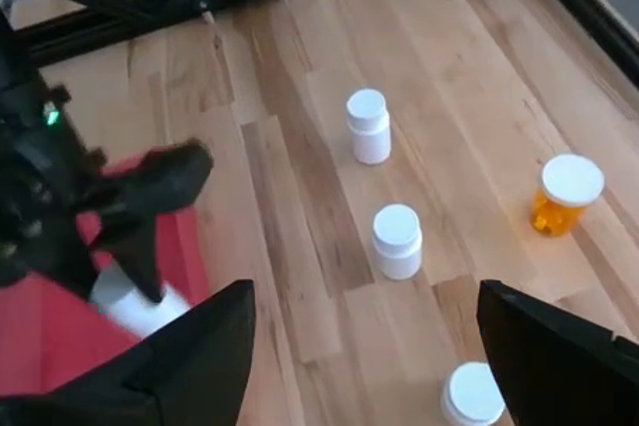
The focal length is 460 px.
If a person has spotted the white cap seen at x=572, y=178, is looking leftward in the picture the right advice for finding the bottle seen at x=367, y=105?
yes
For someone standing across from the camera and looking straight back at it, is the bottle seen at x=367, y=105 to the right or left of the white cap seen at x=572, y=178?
right
